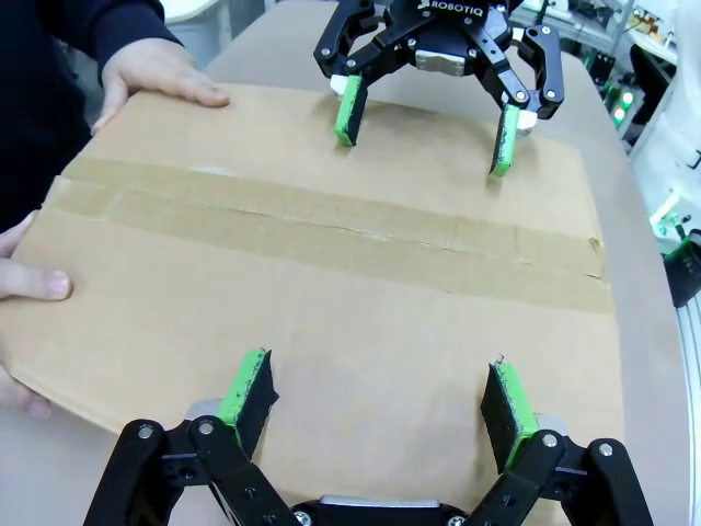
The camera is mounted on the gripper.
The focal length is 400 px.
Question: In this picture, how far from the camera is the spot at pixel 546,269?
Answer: ~17.9 centimetres

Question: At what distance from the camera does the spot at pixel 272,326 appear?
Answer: ~16.5 centimetres

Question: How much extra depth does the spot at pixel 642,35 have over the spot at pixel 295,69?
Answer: ~60.1 centimetres

